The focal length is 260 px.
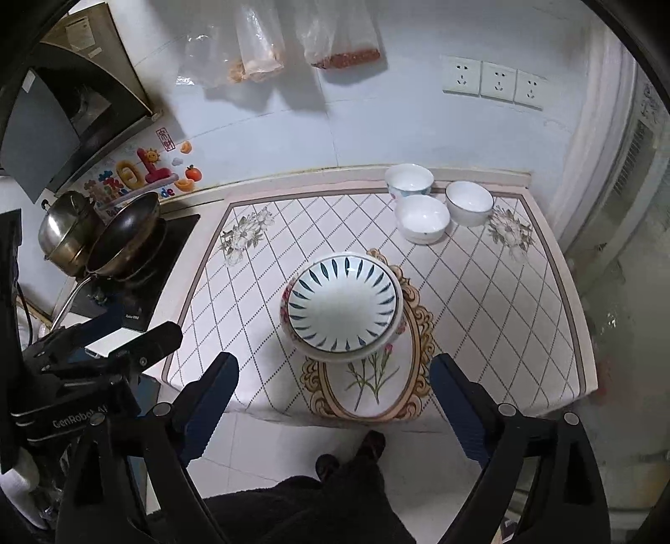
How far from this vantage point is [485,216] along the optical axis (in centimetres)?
46.0

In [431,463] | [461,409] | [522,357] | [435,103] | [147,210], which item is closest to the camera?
[461,409]

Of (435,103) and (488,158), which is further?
(488,158)

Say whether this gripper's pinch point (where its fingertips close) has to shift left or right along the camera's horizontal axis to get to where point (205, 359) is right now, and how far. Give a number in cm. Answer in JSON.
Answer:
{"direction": "left", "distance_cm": 24.2}

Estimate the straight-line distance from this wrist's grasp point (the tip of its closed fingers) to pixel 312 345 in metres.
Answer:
0.248

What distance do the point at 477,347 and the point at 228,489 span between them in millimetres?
1267

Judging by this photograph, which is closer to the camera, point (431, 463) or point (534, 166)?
point (534, 166)

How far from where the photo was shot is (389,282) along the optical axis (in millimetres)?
414

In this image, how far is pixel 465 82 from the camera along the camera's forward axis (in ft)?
1.200

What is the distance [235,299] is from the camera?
503 mm

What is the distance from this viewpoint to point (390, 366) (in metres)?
0.378

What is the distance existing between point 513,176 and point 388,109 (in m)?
0.377

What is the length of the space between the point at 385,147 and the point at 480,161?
0.821 ft

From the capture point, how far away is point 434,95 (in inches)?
16.27

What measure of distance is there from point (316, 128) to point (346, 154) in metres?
0.101

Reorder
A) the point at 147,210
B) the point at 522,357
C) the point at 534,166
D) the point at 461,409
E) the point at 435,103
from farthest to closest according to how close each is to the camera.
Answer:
the point at 147,210 > the point at 534,166 > the point at 435,103 > the point at 522,357 > the point at 461,409

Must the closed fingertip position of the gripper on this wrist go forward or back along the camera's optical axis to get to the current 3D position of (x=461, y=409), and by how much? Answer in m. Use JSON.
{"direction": "back", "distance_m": 0.056}

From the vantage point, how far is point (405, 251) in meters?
0.493

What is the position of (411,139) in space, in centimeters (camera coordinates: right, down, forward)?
(18.8, -34.2, 52.4)

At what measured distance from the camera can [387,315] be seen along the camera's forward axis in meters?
0.390

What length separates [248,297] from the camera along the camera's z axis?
19.70 inches

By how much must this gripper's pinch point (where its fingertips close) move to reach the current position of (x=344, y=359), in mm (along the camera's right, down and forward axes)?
(17, 70, 228)

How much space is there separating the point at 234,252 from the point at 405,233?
38.9 cm

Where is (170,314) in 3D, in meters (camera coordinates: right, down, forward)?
(-0.376, 0.069, 0.516)

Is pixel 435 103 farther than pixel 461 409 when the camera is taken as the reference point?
Yes

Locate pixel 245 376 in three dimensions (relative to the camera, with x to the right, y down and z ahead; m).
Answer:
(-0.150, 0.157, 0.408)

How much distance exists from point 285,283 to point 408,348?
260 millimetres
